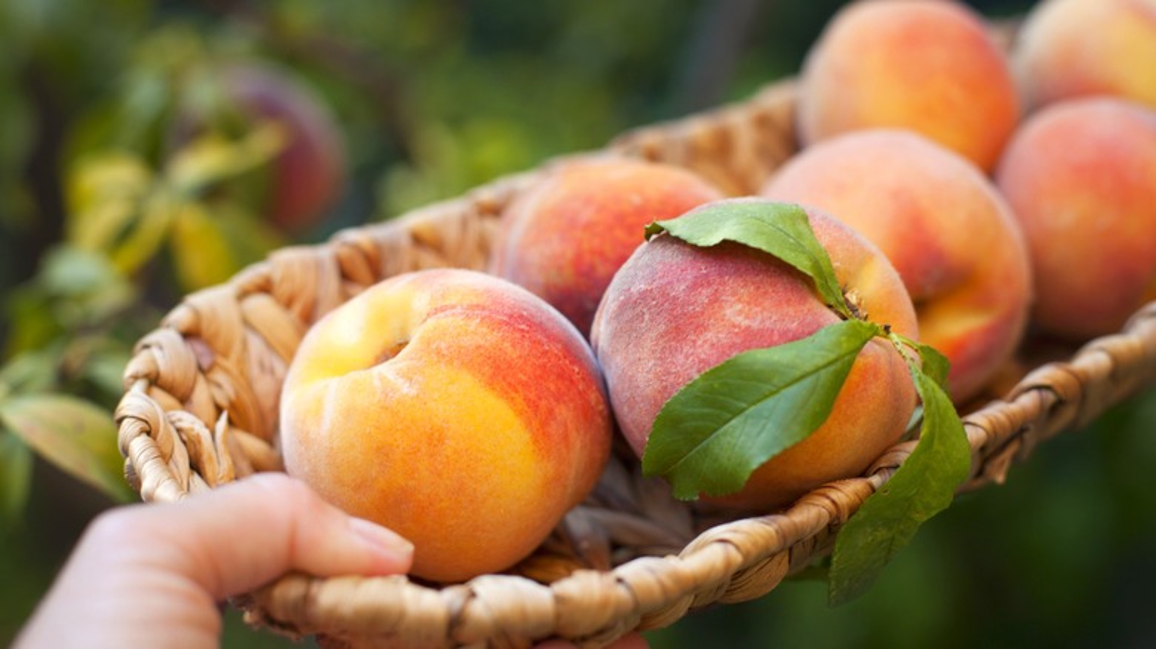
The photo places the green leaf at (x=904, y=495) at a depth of 37 cm.
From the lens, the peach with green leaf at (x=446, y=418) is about 38 cm away.
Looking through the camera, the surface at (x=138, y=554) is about 32 cm away.
